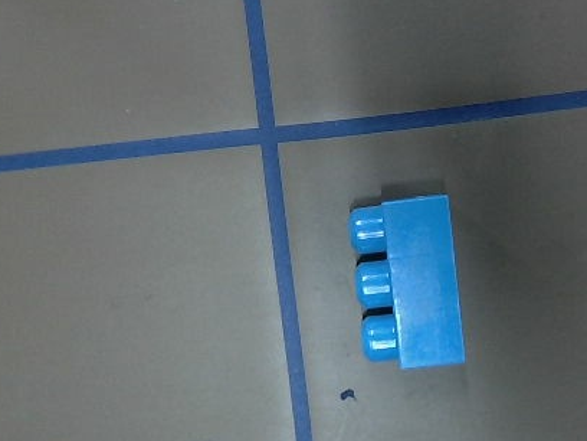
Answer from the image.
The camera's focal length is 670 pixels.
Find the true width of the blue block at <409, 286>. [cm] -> About 5.6 cm
